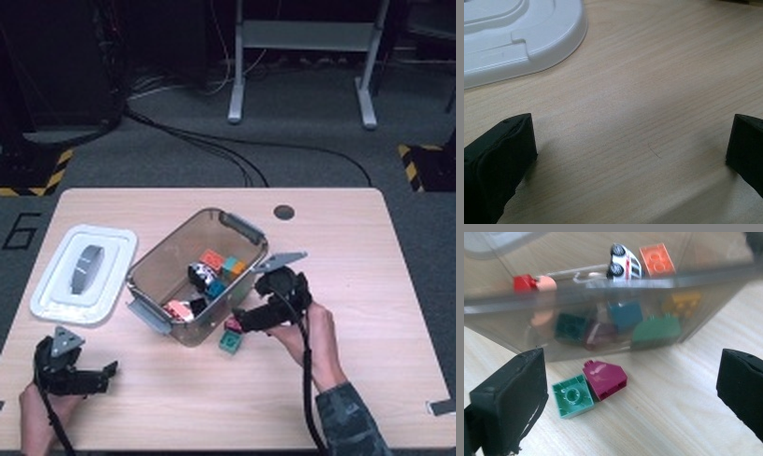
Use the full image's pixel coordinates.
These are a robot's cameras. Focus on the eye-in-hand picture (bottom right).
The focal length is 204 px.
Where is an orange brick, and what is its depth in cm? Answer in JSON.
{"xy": [656, 259], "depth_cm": 24.6}
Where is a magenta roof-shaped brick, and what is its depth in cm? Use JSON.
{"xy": [605, 380], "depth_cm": 18.1}
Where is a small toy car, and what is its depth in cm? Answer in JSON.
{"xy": [625, 261], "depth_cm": 22.1}
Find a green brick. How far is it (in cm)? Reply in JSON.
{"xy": [572, 396], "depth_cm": 19.2}
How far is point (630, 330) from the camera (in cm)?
17.0
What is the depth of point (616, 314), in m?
0.14
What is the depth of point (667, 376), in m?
0.21
